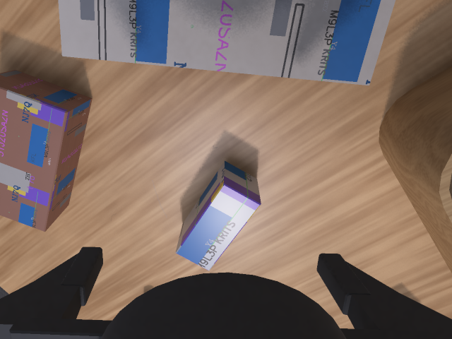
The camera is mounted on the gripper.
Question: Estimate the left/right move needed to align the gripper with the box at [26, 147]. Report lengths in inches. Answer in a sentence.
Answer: Compared with the fingertips, the box at [26, 147] sits off to the side by 4.9 inches left.

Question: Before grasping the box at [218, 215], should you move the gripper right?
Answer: yes

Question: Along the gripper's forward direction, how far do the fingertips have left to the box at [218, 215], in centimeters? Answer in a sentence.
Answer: Projected onto the approach axis, the distance from the fingertips to the box at [218, 215] comes to 9.4 centimeters.

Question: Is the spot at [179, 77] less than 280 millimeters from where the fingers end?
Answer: yes

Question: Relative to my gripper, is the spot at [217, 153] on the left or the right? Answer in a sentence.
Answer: With respect to the fingers, the spot at [217, 153] is located on the right.

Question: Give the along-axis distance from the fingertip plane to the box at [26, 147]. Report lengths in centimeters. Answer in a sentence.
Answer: The approach depth from the fingertips to the box at [26, 147] is about 10.2 centimeters.

